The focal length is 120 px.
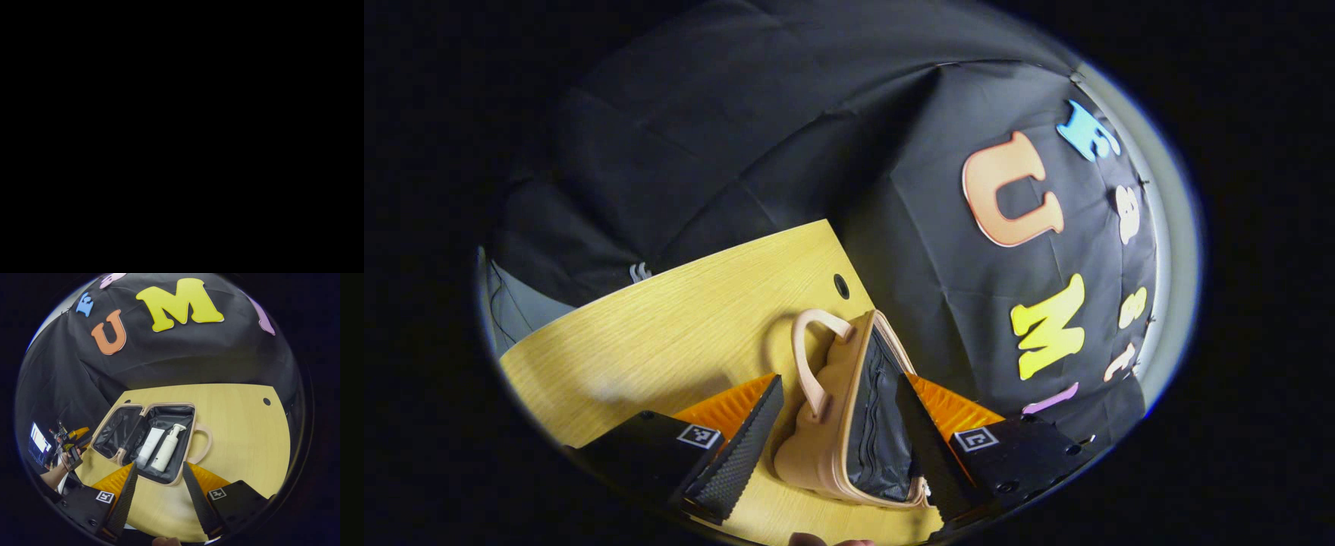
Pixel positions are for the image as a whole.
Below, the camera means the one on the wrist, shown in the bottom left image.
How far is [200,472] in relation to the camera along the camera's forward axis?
0.110 meters

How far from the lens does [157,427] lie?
48.2 centimetres

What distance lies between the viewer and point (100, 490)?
5.6cm

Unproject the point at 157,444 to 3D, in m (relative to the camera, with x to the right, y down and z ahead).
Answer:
(-0.084, 0.139, 0.422)

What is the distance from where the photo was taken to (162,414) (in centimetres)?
52.8

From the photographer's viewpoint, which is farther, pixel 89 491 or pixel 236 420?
pixel 236 420

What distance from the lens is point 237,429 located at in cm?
45.2

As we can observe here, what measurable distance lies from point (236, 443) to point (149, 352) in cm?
64.8

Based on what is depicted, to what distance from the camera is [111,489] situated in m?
0.068

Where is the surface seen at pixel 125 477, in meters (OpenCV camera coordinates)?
(-0.050, 0.073, 0.092)

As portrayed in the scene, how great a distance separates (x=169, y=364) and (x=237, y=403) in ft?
1.427

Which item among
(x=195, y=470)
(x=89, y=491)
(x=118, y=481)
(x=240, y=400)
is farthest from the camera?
(x=240, y=400)

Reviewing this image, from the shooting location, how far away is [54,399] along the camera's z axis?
535 mm

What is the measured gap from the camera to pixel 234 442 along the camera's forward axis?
16.29 inches

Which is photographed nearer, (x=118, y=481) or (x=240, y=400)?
(x=118, y=481)

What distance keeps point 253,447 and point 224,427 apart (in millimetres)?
151

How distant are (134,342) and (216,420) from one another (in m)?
0.597

